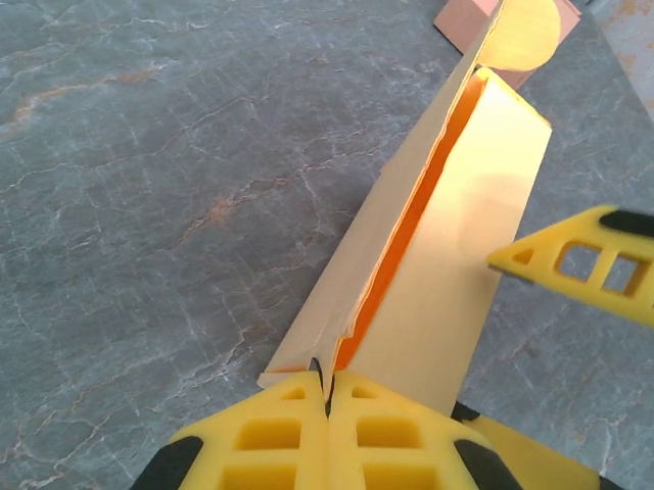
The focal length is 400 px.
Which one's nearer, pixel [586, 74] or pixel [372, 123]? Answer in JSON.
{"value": "pixel [372, 123]"}

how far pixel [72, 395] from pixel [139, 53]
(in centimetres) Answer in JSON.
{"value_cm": 20.3}

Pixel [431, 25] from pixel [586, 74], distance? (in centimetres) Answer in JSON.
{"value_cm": 23.0}

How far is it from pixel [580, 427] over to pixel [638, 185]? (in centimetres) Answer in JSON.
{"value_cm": 29.5}

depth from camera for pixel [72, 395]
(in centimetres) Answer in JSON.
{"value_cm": 17.7}

